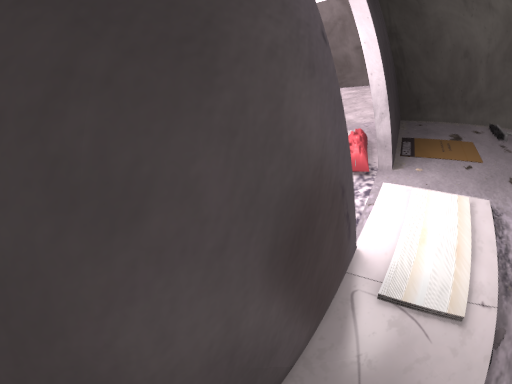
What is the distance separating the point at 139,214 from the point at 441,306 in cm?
75.3

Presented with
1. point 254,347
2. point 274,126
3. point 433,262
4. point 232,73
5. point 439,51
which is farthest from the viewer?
point 439,51

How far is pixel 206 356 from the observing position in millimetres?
242

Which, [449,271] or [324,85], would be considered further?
[449,271]

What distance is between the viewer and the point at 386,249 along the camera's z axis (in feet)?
2.350

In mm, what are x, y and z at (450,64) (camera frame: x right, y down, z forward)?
(1677, -1099, 1178)

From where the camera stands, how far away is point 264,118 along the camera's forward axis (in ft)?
0.939

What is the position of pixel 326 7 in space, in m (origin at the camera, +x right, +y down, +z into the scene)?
(1.373, -3.592, 3.160)

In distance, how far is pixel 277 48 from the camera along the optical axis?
293mm

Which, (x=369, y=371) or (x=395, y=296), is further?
(x=395, y=296)

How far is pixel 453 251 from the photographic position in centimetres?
54.6

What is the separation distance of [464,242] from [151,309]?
0.936m

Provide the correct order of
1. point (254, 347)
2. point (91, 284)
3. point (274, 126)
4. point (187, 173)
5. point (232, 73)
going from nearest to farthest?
point (91, 284), point (187, 173), point (232, 73), point (274, 126), point (254, 347)

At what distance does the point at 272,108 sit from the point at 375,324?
63.4cm

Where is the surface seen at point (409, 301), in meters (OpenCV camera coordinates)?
(0.452, 0.322, 0.495)

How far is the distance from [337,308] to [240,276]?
49.2 centimetres

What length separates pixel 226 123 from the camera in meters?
0.237

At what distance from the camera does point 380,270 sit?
65.5cm

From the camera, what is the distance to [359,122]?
2.026 m

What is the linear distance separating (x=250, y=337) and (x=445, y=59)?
2313mm

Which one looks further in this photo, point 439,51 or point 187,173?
point 439,51

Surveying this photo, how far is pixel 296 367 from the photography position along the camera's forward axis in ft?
1.572

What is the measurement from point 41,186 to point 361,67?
4.776m
